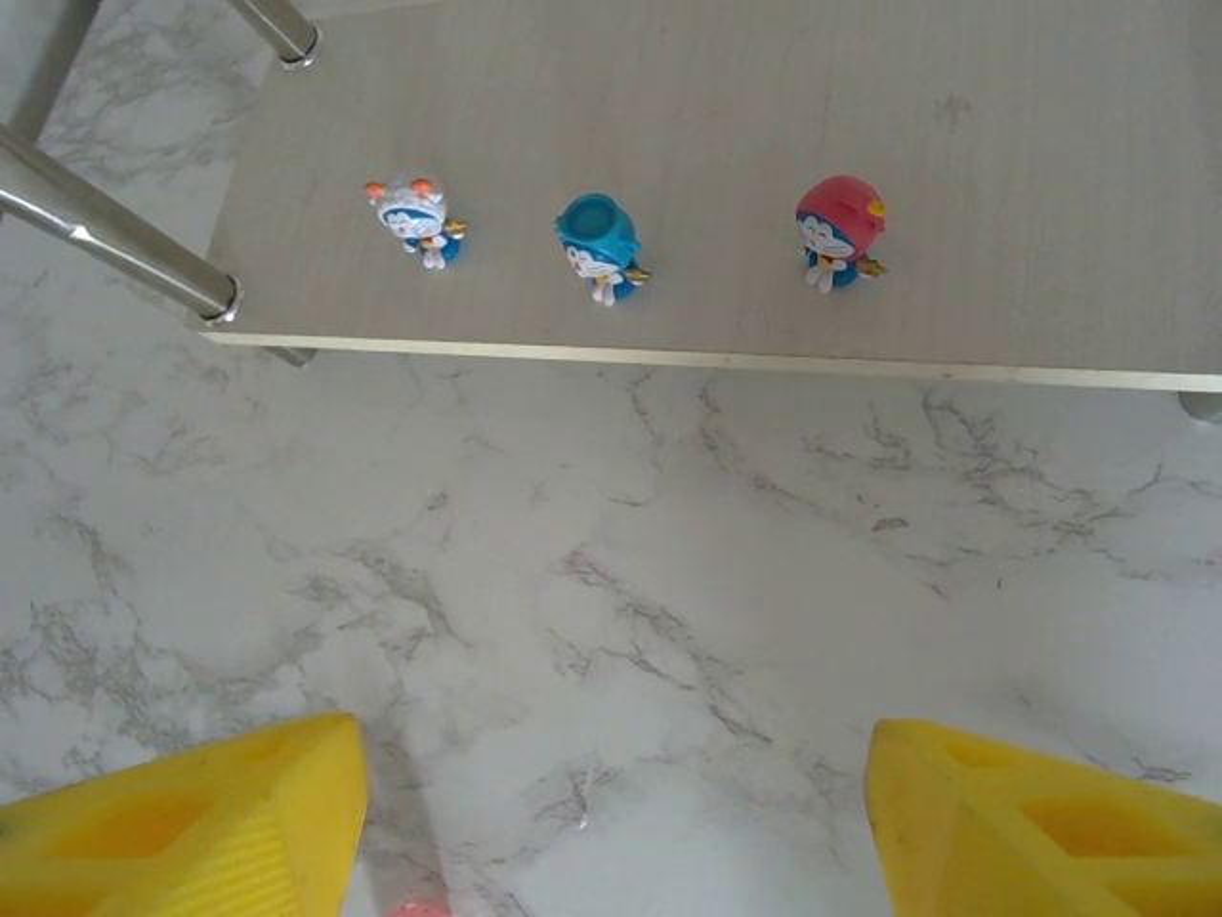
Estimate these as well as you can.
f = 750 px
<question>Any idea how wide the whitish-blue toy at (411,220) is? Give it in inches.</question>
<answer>1.1 in</answer>
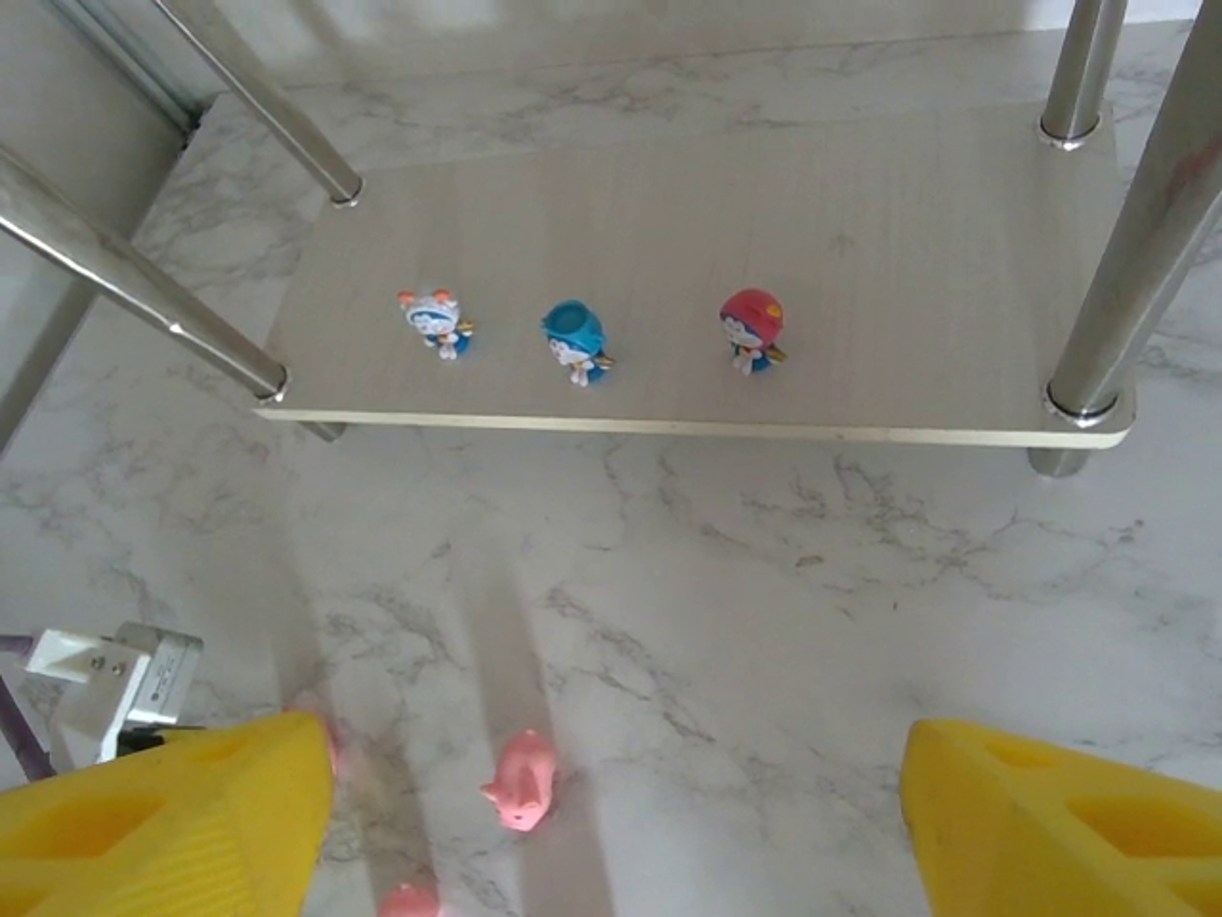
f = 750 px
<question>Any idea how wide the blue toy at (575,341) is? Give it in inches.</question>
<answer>1.1 in</answer>
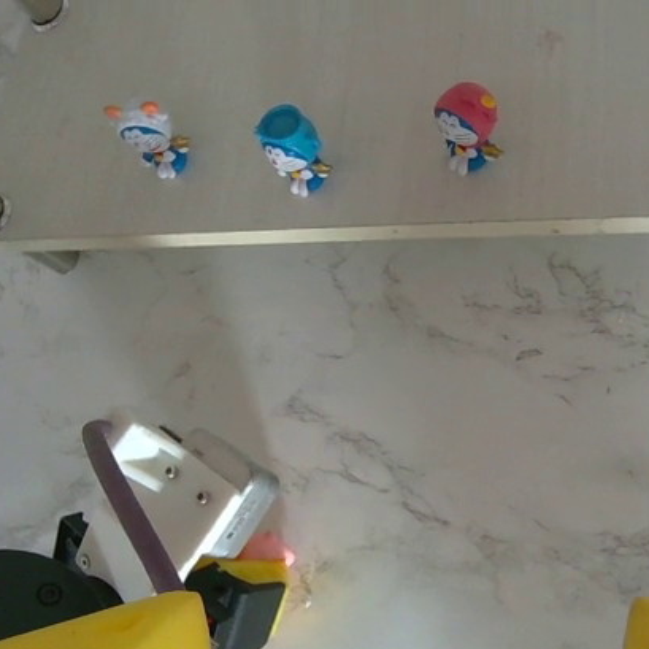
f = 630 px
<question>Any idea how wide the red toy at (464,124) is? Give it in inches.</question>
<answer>1.1 in</answer>
